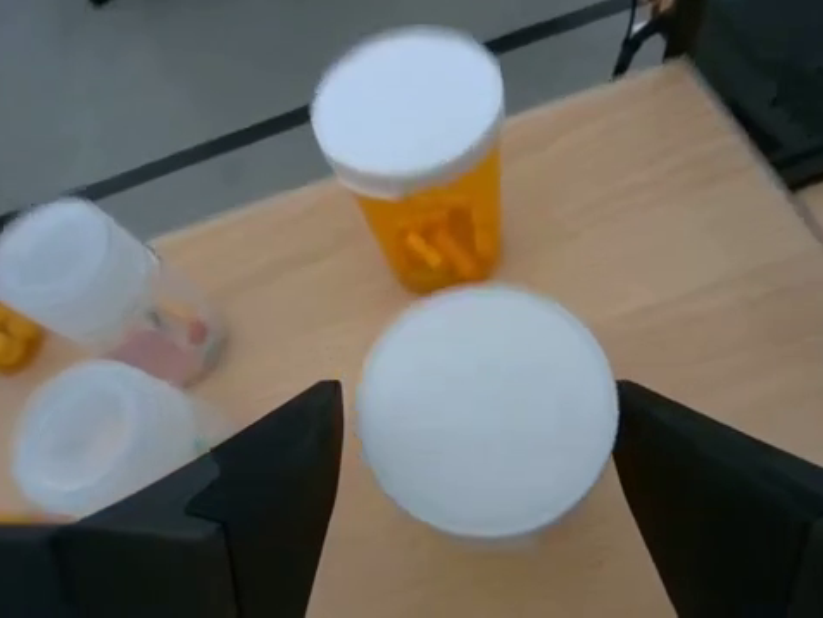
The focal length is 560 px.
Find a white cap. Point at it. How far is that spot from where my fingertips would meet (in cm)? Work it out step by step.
Where the fingertips would meet: at (473, 410), depth ≈ 11.0 cm
White cap: at (408, 99), depth ≈ 12.2 cm
Forward = object depth - fingertip depth = 12.2 - 11.0 = 1.2 cm
Right of the fingertips ≈ -1.3 cm
Down from the fingertips ≈ -6.6 cm
Distance = sqrt(forward^2 + right^2 + down^2) = sqrt(1.2^2 + (-1.3)^2 + (-6.6)^2) = 6.8 cm
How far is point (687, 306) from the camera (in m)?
0.161
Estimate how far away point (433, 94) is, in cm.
12.1
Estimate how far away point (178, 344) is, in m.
0.159
